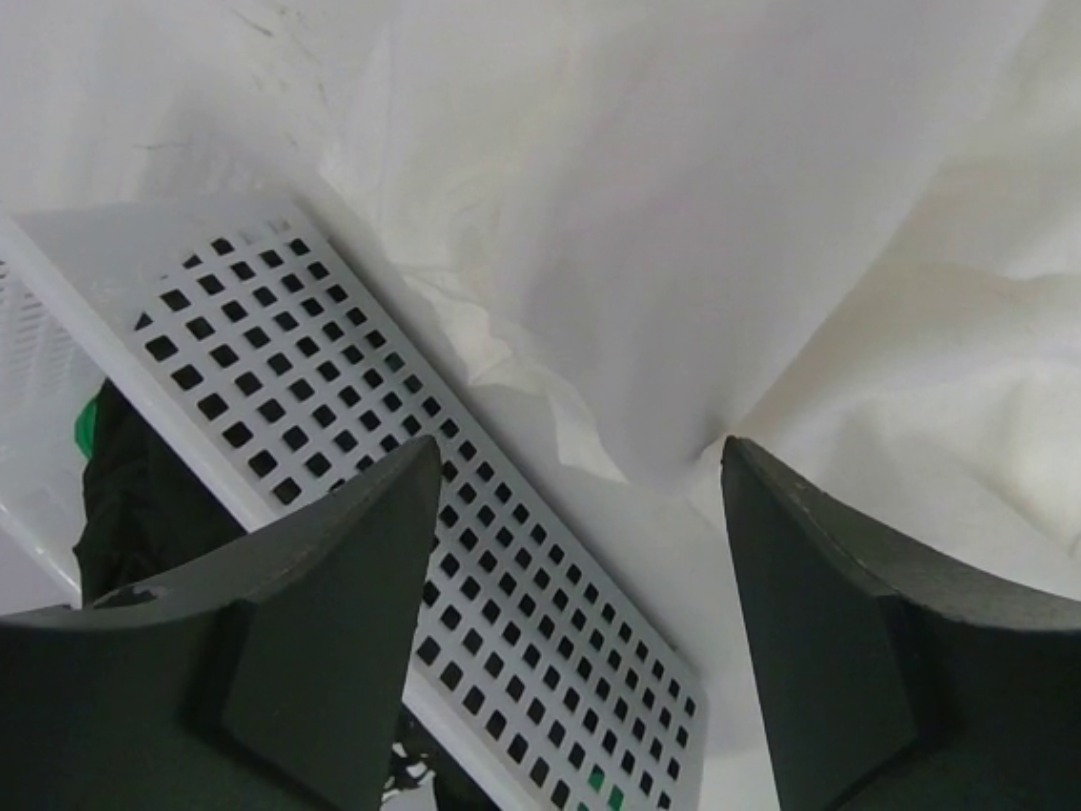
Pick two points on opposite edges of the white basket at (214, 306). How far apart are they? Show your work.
Actual size ≈ 28.7 cm
Edge pixels: (44, 213), (702, 756)
Size in the image = √((702 − 44)² + (756 − 213)²) = 853 px
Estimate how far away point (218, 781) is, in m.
0.066
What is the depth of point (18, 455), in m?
0.372
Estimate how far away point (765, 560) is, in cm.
11.3
